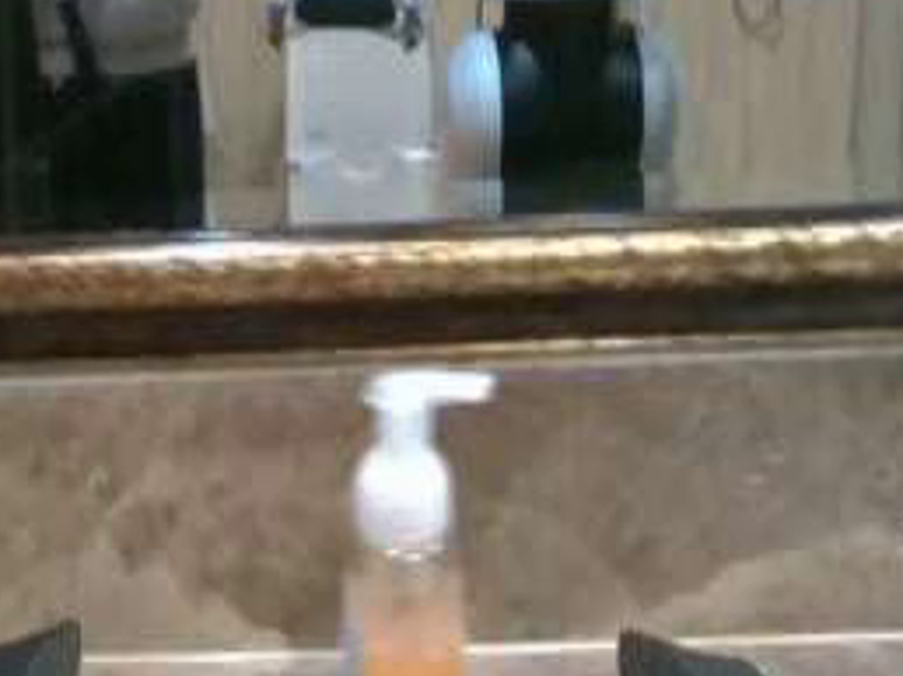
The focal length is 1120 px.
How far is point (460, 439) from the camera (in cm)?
48.5
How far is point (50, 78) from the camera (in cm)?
126.6
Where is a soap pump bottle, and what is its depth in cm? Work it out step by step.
Location: (400, 600)
Edge pixels: (352, 576), (461, 581)
Apparent size = √((461 − 352)² + (581 − 576)²) = 109 px
True size ≈ 3.9 cm
Distance = focal length × true size ÷ apparent size = 1120 × 3.9 ÷ 109 = 40.1 cm
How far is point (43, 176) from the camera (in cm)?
130.2
